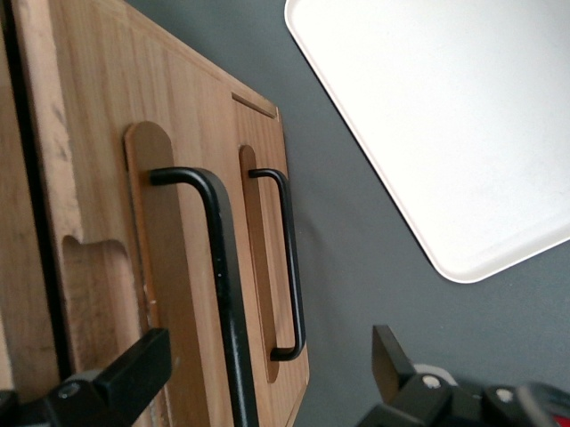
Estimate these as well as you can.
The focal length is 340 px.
So how much further back is the surface at <171, 65> than the surface at <85, 243>, then?

0.071 metres

Work out how far the surface at <254, 237> is from the camera's viewpoint.

0.288 metres

The surface at <81, 256> — depth?

0.134 metres

Can you tell how far the surface at <386, 283> is from the camera?

0.405 metres

Straight-line distance, the surface at <171, 65> to the surface at <386, 283>?

0.323 metres

The surface at <91, 332> to the surface at <85, 243>, how far?

0.037 metres

Next, the distance between the surface at <254, 237> and the surface at <81, 256>.

0.162 metres

I need to know if the surface at <255, 180> is closer than 0.6 metres to the camera. Write 1 for yes and 0 for no.

1

